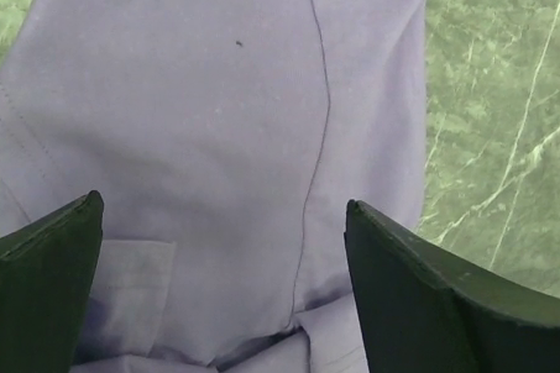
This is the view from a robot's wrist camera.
Which direction and how far sideways to align the fingertips with the purple cloth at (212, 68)? To be in line with the purple cloth, the fingertips should slide 0.4 inches to the left.
Still short of the purple cloth after the jaws advance 7 inches straight ahead? No
